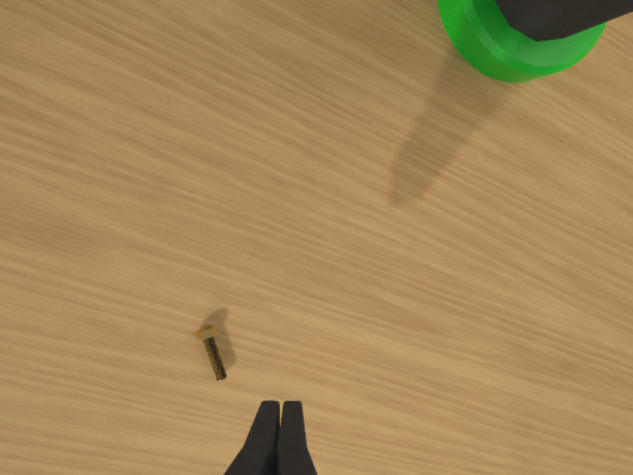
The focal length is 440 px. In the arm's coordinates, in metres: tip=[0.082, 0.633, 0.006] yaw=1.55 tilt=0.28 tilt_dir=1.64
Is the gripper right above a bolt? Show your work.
Bolt: at (212, 350)
Where the gripper would land: (249, 349)
Error right in the picture: about -0.017 m
Error up in the picture: about 0.004 m
Picture right, in the arm's axes = (cos(yaw), sin(yaw)) = (cos(1.55), sin(1.55)) = (0.021, 1.000)
Picture up, in the arm's axes = (-sin(yaw), cos(yaw)) = (-1.000, 0.021)
Move = error right * picture right + error up * picture up = -0.017 * (0.021, 1.000) + 0.004 * (-1.000, 0.021) = (-0.004, -0.017) m
New position = tip + move = (0.082, 0.633) + (-0.004, -0.017) = (0.078, 0.616) m
Length of the move = sqrt((-0.004)^2 + (-0.017)^2) = 0.017 m
Lined up (within 0.02 m)? 0.017 < 0.02, so yes
